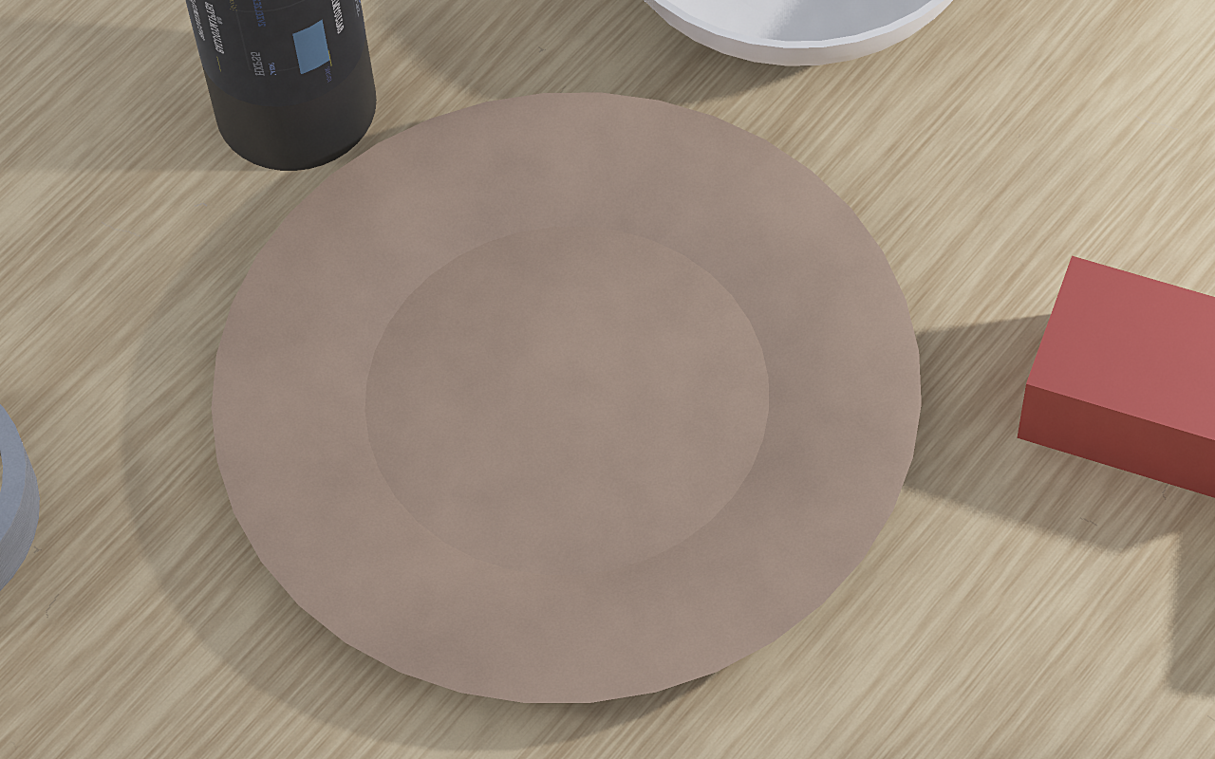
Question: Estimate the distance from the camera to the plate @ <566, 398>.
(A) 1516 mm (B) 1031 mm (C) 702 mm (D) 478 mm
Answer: B

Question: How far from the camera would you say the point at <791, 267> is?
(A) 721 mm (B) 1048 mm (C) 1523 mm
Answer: B

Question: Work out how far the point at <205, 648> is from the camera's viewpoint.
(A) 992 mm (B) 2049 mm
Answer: A

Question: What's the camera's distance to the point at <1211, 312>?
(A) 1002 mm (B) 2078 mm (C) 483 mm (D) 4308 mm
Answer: A

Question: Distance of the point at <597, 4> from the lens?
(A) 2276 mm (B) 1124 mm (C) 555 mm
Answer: B

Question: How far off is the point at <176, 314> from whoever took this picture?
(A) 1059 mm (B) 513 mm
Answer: A

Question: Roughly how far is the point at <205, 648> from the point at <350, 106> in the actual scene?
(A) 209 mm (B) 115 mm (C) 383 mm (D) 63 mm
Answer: A

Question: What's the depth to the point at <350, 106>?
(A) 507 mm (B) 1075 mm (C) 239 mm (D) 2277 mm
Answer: B

